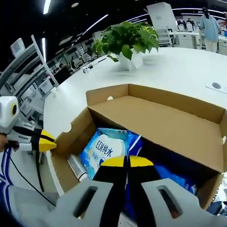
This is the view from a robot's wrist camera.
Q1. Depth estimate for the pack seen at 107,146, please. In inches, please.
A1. 6.0 inches

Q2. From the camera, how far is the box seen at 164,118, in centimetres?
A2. 17.3 centimetres

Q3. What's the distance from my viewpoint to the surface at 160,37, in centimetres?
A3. 209.3 centimetres

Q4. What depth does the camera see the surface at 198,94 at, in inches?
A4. 8.8 inches

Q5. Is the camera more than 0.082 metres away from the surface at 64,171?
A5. yes

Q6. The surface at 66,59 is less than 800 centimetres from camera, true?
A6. yes

